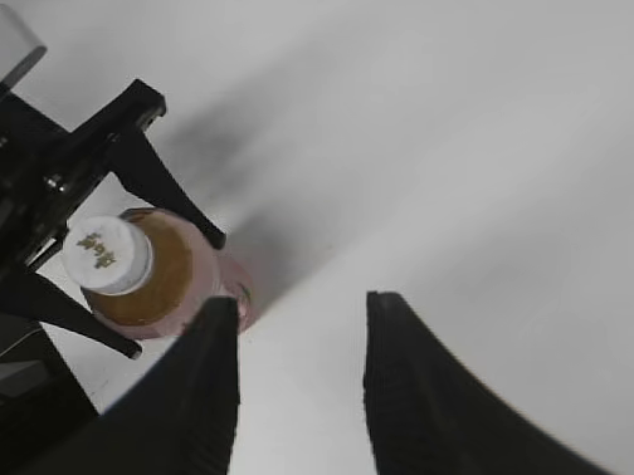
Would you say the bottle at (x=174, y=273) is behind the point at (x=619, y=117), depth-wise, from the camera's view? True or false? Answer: false
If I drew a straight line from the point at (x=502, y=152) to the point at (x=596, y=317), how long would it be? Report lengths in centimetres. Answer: 13.2 centimetres
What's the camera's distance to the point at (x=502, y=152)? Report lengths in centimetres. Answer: 45.8 centimetres
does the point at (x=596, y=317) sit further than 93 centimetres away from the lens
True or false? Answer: false
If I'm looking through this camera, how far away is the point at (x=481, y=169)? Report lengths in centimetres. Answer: 45.7 centimetres
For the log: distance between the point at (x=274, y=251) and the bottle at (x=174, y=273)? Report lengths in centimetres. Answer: 18.8 centimetres
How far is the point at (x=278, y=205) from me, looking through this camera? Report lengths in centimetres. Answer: 46.4 centimetres
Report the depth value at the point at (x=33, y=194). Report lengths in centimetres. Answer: 28.3 centimetres
